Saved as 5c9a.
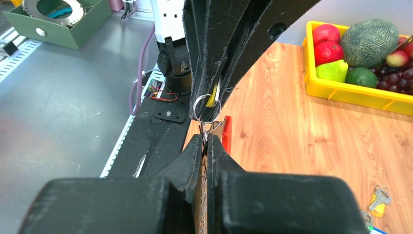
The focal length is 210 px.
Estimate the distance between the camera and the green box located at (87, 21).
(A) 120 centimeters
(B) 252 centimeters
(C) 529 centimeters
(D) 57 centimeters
D

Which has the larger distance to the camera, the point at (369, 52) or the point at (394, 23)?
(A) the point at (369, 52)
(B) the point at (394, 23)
B

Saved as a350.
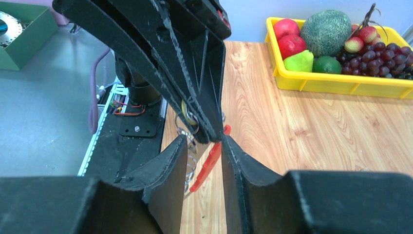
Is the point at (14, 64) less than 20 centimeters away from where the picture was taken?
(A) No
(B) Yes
A

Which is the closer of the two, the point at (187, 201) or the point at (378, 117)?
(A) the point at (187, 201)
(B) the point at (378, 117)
A

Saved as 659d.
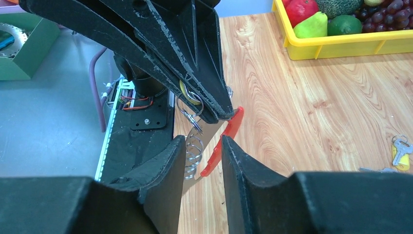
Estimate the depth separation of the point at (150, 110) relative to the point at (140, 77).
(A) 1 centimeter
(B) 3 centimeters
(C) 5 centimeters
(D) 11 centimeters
C

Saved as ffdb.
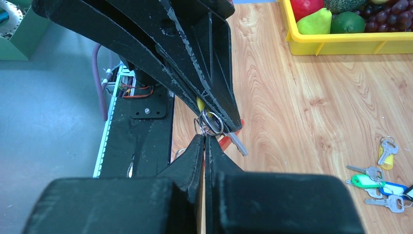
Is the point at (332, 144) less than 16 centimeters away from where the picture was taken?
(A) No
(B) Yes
A

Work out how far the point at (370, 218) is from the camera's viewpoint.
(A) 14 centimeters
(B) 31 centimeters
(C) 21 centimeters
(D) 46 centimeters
B

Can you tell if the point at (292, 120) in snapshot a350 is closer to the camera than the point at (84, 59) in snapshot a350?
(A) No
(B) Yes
B

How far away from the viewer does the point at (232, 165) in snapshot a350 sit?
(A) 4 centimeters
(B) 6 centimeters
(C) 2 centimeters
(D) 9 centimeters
D

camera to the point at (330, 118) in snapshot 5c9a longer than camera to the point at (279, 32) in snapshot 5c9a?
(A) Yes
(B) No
A

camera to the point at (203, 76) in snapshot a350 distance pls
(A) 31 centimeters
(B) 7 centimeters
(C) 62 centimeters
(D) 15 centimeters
D

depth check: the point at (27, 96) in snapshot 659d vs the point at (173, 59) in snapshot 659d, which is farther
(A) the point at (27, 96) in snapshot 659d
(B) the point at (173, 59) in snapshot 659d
A

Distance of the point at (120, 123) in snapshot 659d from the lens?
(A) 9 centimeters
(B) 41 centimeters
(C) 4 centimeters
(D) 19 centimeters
B

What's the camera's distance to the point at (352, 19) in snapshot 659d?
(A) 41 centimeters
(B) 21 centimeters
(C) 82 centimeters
A

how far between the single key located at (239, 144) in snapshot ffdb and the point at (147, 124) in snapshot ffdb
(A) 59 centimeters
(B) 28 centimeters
B

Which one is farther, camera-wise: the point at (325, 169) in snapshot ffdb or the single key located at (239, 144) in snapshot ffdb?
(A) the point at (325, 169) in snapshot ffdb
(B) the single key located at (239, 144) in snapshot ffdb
A

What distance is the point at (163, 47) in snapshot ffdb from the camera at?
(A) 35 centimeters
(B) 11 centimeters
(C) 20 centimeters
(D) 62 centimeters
B

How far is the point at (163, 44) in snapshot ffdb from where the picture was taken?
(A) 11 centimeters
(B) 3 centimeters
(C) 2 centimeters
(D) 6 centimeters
A

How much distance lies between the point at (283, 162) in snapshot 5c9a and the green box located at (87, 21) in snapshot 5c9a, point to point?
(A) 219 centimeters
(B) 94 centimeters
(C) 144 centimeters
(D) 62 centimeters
D

